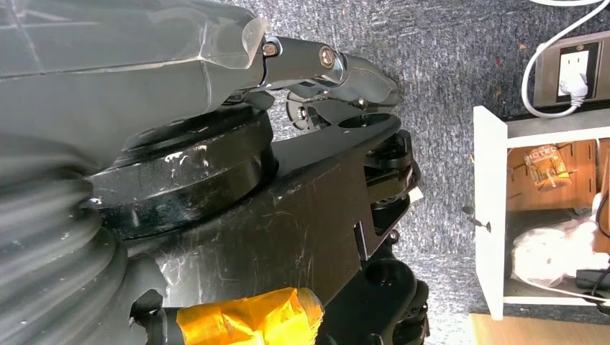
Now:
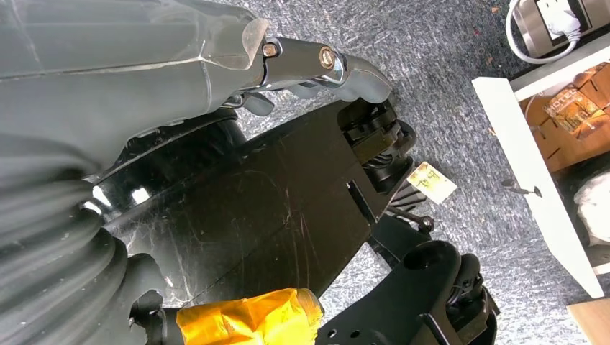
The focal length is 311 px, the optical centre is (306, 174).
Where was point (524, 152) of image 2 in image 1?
[493, 190]
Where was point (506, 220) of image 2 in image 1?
[451, 235]
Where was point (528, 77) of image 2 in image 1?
[524, 124]
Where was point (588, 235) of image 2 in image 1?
[511, 271]
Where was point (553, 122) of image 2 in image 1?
[526, 169]
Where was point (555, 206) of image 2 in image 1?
[497, 243]
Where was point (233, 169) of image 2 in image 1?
[266, 210]
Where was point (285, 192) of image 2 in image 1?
[304, 234]
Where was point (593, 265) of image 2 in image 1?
[504, 295]
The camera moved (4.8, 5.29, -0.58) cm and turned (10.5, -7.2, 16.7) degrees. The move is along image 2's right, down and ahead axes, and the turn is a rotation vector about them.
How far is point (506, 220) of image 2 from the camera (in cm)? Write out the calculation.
Same point in image 1: (451, 235)
Lens distortion: small
Without the rotation = (451, 235) rotated by (-10.5, 7.2, -16.7) degrees = (531, 246)
Parallax in y = 246 - 220 = 26 px
Pixels from centre = 246 - 174 = 72 px
Depth = (focal length · move down - pixels from centre · move ahead) / parallax = (311 · 5.29 - 72 · (-0.58)) / 26 = (1645.19 - (-41.76)) / 26 = 1686.95 / 26 = 64.9 cm
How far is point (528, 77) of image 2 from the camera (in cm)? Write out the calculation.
Same point in image 1: (524, 124)
Lens distortion: small
Without the rotation = (524, 124) rotated by (-10.5, 7.2, -16.7) degrees = (561, 108)
Parallax in x = 561 - 528 = 33 px
Pixels from centre = 561 - 306 = 255 px
Depth = (focal length · move right - pixels from centre · move ahead) / parallax = (311 · 4.8 - 255 · (-0.58)) / 33 = (1492.8 - (-147.9)) / 33 = 1640.7 / 33 = 49.7 cm
